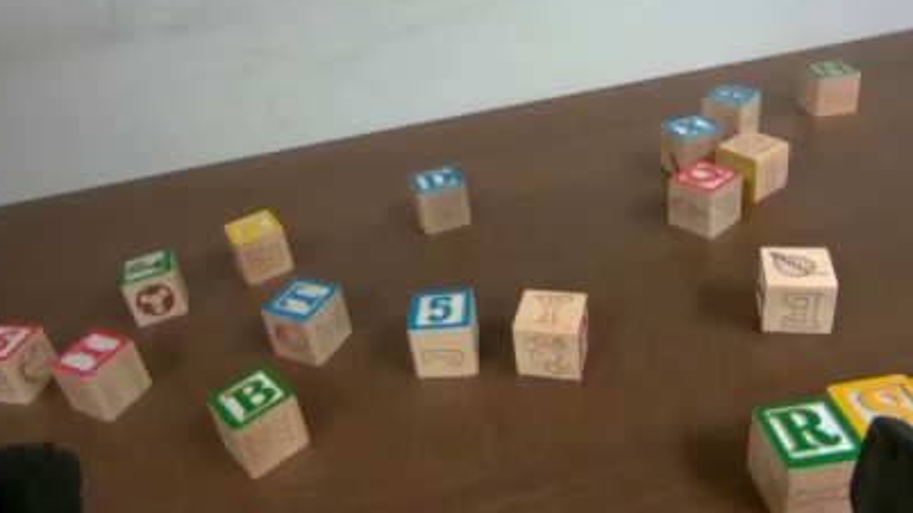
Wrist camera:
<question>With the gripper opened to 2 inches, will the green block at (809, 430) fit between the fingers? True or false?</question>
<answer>True.</answer>
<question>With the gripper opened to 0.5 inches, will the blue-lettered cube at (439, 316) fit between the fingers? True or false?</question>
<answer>False.</answer>
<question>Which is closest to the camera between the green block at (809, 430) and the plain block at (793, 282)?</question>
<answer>green block</answer>
